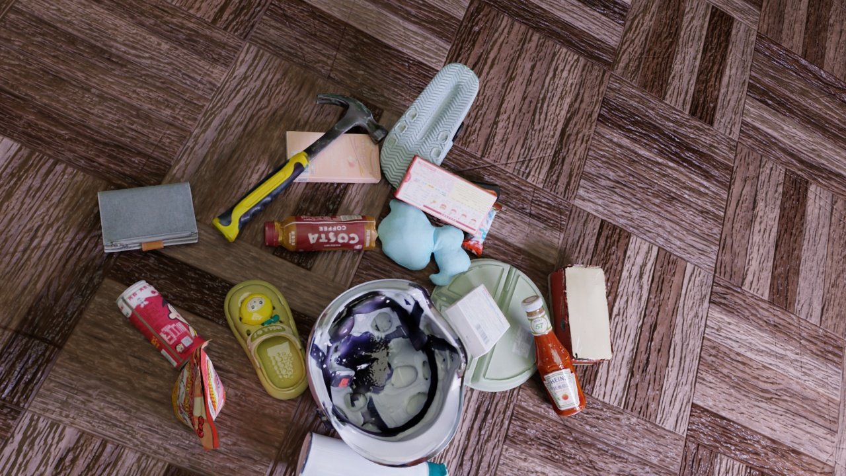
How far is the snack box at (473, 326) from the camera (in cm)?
94.3
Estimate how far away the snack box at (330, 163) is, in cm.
103.3
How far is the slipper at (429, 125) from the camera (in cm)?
105.5
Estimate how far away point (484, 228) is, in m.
1.057
